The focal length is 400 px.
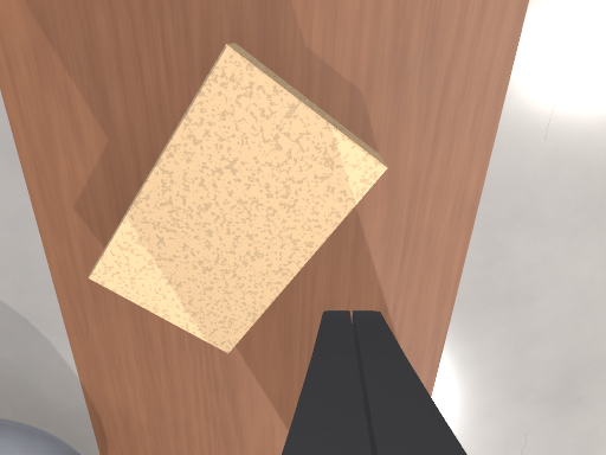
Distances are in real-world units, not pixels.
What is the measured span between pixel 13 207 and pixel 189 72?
0.359 feet

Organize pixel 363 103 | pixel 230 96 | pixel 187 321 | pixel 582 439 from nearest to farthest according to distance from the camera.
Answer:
pixel 230 96 < pixel 363 103 < pixel 187 321 < pixel 582 439

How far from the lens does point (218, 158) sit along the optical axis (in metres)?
0.16

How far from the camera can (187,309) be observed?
187 mm

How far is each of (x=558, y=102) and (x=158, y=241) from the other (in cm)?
17.9

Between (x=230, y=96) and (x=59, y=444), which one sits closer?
(x=230, y=96)

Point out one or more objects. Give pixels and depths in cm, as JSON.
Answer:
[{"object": "box", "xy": [236, 203], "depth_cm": 16.4}]

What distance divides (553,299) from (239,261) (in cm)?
16.5

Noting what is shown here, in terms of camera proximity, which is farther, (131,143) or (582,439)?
(582,439)

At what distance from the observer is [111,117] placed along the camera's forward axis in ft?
0.56

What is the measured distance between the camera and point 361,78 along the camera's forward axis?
0.16 meters

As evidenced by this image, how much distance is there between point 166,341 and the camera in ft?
0.74

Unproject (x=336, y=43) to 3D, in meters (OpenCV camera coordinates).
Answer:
(0.013, -0.073, 0.158)

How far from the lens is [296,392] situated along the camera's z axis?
0.790 feet

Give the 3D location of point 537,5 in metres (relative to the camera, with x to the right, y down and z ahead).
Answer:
(0.090, -0.085, 0.153)

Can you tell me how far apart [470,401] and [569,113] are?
0.17m

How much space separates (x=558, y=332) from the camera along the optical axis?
0.722 ft

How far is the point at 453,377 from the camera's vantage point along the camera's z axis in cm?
23.5
